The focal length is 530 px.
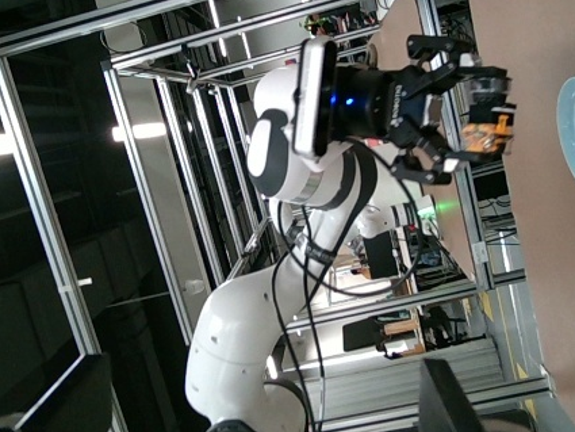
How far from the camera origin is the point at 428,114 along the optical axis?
0.523m

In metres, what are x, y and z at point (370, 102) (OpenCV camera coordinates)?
(0.083, -0.115, 0.520)

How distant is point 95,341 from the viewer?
4.741 ft

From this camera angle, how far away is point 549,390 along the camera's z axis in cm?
134.3

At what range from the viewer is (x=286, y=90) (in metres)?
0.560

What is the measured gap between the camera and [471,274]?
86.26 inches

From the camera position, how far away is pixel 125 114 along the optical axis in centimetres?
200.6

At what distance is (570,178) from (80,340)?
123.0 cm

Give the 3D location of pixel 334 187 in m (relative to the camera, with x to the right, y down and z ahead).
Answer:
(0.054, -0.033, 0.590)

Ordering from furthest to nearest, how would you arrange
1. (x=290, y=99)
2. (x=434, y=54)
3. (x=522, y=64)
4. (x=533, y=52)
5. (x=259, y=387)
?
(x=522, y=64) → (x=533, y=52) → (x=259, y=387) → (x=290, y=99) → (x=434, y=54)

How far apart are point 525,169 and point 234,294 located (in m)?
0.771

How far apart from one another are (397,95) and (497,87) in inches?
3.80

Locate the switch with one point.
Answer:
[491,132]

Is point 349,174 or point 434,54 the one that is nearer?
point 434,54

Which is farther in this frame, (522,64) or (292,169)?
(522,64)

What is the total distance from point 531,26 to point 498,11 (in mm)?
164

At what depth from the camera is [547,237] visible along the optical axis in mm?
1082

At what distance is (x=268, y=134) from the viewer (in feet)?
1.855
